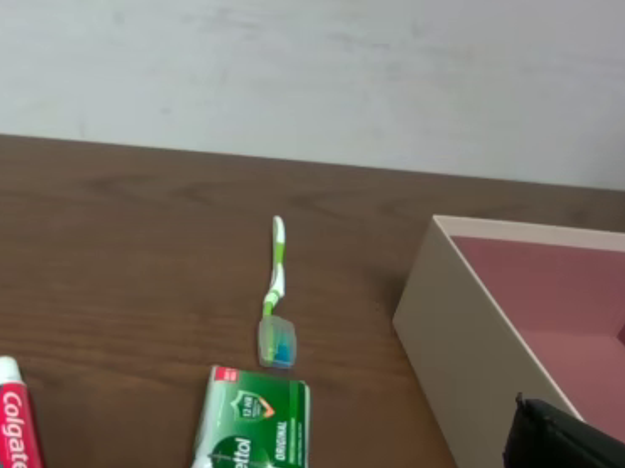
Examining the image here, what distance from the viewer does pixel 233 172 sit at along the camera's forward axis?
1.913ft

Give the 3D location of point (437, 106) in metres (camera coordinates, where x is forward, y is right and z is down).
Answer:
(0.643, 0.137, -0.143)

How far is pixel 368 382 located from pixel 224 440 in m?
0.12

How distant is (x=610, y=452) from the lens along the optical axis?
79 millimetres

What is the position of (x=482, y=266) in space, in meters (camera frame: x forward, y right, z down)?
(0.401, 0.117, 0.023)

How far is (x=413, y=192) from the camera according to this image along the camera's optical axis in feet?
2.07

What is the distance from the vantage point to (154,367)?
32.2 centimetres

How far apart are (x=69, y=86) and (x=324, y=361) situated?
1.294 feet

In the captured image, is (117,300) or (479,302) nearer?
(479,302)

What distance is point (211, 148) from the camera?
61.3 centimetres

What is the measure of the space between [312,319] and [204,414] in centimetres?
14.3

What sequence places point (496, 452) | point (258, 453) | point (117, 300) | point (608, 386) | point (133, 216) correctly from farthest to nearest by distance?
point (133, 216) → point (608, 386) → point (117, 300) → point (496, 452) → point (258, 453)

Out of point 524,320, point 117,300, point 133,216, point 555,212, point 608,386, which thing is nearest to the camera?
point 117,300

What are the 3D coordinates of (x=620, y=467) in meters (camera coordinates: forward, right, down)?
(0.075, 0.039, 0.030)

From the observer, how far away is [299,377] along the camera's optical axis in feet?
1.13

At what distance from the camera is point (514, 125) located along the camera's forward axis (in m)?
0.68

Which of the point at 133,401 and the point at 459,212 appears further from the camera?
the point at 459,212

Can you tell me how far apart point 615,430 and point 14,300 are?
39.6 cm

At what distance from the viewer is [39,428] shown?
0.877 feet

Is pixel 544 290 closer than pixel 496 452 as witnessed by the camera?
No

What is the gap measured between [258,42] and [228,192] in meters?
0.16

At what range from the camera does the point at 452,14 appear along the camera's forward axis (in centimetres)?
58.9

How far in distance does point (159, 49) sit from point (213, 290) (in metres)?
0.28
